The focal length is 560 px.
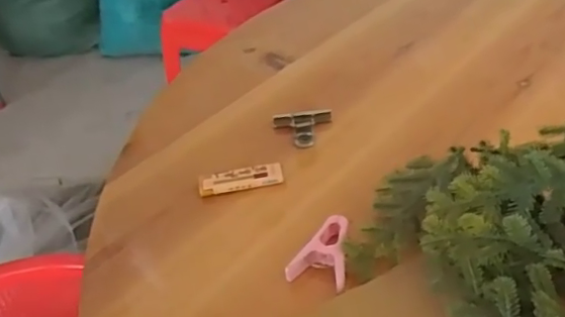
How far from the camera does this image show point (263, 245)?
48.5cm

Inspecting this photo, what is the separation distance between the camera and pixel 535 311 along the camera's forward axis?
0.350 metres

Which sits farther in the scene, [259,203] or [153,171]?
[153,171]

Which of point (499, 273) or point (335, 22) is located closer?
point (499, 273)

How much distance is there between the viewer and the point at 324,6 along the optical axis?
33.23 inches

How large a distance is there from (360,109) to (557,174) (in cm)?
25.0

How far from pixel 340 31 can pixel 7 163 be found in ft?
5.571

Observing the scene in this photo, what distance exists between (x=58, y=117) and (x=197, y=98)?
1.764m

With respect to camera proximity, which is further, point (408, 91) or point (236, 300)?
point (408, 91)

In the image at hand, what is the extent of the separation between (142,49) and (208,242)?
2100 millimetres

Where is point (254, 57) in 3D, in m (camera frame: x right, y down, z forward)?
(-0.036, -0.131, 0.727)

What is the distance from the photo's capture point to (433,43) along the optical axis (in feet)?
2.292

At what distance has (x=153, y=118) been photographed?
0.643 metres

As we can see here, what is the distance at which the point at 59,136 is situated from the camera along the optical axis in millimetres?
2159

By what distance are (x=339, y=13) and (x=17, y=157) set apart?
1658 millimetres

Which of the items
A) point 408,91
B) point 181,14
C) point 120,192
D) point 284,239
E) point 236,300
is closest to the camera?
point 236,300

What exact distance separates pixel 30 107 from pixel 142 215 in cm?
199.3

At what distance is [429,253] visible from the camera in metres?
0.399

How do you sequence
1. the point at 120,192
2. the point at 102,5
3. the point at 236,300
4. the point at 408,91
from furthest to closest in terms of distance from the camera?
1. the point at 102,5
2. the point at 408,91
3. the point at 120,192
4. the point at 236,300

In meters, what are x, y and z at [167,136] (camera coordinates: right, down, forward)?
(-0.127, -0.024, 0.627)

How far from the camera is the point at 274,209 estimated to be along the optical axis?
51.7 centimetres

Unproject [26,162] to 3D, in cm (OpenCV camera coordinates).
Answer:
(-92.2, 1.3, 206.2)

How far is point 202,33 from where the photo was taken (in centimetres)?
160.4
